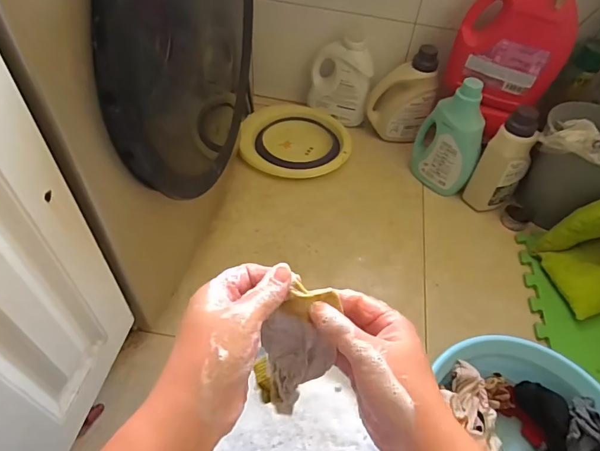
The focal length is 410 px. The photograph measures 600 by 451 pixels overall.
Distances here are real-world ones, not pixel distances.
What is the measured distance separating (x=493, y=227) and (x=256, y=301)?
937 millimetres

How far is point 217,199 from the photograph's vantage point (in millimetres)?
1025

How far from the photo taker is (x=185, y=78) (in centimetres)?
81.4

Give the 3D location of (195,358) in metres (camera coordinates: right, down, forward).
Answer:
(-0.059, 0.075, 0.236)

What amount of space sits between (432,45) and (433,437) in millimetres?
1096

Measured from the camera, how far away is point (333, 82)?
3.992ft

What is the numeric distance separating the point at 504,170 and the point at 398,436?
2.878 feet

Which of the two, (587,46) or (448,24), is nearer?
(587,46)

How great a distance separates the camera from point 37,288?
0.460 m

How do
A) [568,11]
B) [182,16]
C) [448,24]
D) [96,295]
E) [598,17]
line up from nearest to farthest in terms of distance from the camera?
[96,295] → [182,16] → [568,11] → [598,17] → [448,24]

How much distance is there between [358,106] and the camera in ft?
3.999

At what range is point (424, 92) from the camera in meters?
1.108

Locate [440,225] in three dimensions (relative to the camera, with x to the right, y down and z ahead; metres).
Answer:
(0.356, -0.001, 1.031)

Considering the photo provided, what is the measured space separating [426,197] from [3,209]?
0.928 metres

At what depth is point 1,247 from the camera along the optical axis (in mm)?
397

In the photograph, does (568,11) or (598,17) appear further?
(598,17)

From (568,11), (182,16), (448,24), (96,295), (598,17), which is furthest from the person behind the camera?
(448,24)

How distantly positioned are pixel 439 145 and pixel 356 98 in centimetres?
30.6

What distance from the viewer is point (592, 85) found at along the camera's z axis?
3.443 feet

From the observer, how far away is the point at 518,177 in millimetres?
1009

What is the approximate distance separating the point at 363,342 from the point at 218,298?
100 mm

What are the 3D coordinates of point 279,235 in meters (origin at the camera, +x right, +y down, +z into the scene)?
(-0.046, 0.023, 0.974)

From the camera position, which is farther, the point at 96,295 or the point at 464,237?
the point at 464,237
